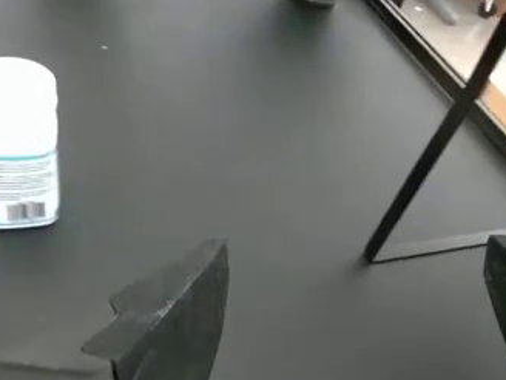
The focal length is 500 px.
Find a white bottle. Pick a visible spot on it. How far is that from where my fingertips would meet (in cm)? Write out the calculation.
Where the fingertips would meet: at (356, 254), depth ≈ 10.9 cm
White bottle: at (8, 98), depth ≈ 23.2 cm
Forward = object depth − fingertip depth = 23.2 − 10.9 = 12.3 cm
Right of the fingertips ≈ -15.1 cm
Down from the fingertips ≈ -5.2 cm
Total distance = √(forward² + right² + down²) = √(12.3² + (-15.1)² + (-5.2)²) = 20.2 cm
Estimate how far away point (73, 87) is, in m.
0.376
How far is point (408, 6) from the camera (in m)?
3.185
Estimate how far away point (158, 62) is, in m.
0.432
